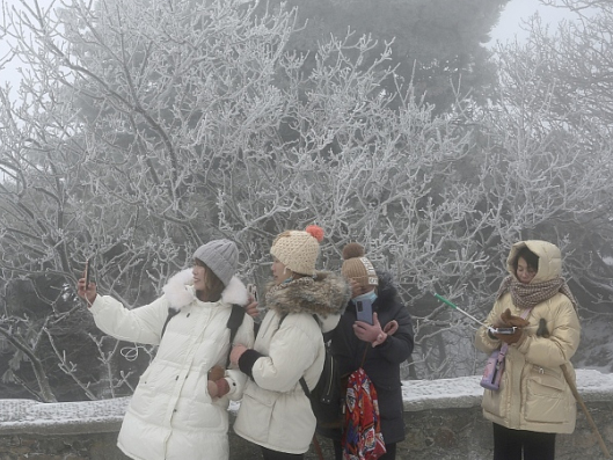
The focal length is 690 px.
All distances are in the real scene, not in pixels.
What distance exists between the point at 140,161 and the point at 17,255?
1.51 meters

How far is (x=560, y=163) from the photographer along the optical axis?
287 inches

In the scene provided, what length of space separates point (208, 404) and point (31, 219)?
2.62 metres

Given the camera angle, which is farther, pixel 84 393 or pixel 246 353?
pixel 84 393

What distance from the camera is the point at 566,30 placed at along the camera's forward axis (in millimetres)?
8997

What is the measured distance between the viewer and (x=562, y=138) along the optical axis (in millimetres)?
7480

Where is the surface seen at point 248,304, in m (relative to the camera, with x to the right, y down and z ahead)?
(-0.26, 0.33, 3.03)

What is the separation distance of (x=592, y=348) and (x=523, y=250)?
19.7 feet

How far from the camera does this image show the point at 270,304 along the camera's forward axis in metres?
2.87

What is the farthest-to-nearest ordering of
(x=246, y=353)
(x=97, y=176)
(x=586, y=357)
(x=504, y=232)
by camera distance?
(x=586, y=357) → (x=504, y=232) → (x=97, y=176) → (x=246, y=353)

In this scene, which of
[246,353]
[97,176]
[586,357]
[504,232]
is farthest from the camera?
[586,357]

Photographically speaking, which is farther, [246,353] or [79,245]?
[79,245]

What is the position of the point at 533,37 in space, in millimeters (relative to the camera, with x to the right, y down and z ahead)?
(2752, -2345, 8923)

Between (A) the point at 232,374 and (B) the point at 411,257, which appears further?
(B) the point at 411,257

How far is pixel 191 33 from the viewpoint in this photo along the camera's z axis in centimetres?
474

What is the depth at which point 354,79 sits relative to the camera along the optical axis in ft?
20.8

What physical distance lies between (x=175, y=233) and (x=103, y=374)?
1794mm

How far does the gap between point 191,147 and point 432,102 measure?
4347 mm

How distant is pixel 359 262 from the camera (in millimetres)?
3156

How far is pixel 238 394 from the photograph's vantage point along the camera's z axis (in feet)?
9.43

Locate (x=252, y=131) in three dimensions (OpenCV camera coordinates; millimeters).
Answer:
(-445, -789, 5557)

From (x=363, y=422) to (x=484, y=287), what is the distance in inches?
176

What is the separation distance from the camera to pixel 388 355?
3067 millimetres
